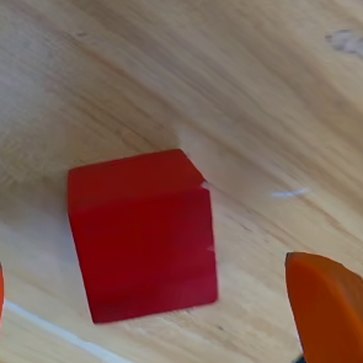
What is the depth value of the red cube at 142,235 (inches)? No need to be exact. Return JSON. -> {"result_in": 5}
